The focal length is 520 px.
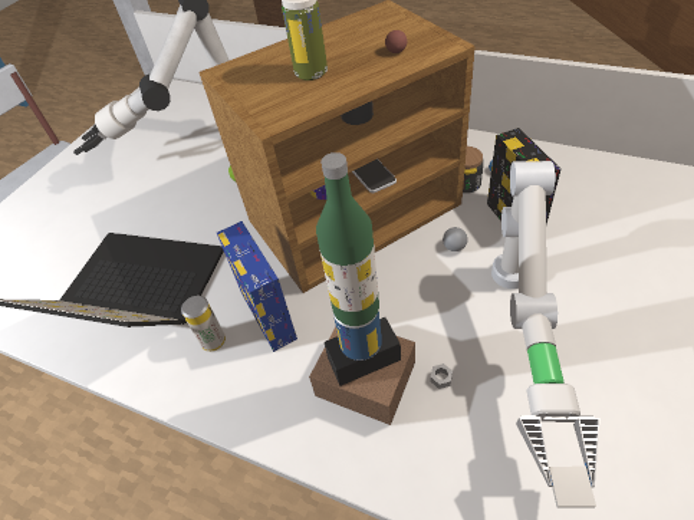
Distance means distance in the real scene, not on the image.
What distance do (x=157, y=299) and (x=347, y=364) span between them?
0.531m

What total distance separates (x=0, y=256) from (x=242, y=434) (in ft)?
2.813

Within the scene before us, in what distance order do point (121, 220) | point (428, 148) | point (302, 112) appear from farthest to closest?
1. point (121, 220)
2. point (428, 148)
3. point (302, 112)

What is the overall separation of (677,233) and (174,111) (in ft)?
4.923

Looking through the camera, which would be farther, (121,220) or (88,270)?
(121,220)

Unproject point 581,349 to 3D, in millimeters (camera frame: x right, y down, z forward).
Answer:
(459, 175, 1031)

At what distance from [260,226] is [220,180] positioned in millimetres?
307

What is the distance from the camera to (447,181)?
1287mm

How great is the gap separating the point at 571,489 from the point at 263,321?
57.9 centimetres

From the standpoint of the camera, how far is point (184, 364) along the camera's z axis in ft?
3.614

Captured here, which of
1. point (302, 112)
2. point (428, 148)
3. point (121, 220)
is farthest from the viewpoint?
point (121, 220)

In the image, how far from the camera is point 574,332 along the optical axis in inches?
41.58

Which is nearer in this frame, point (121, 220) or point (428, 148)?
point (428, 148)

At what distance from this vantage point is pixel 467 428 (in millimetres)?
956

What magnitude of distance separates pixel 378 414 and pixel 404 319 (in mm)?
228

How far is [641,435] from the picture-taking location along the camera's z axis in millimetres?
917

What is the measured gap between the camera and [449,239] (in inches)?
46.67

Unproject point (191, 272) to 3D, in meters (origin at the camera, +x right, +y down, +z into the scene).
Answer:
(-0.367, 0.028, 1.245)

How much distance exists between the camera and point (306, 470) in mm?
939

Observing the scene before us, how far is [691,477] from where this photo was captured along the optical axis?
86.8cm

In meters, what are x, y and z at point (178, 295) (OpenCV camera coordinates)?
(-0.384, 0.079, 1.203)

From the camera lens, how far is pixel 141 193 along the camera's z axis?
1.469m
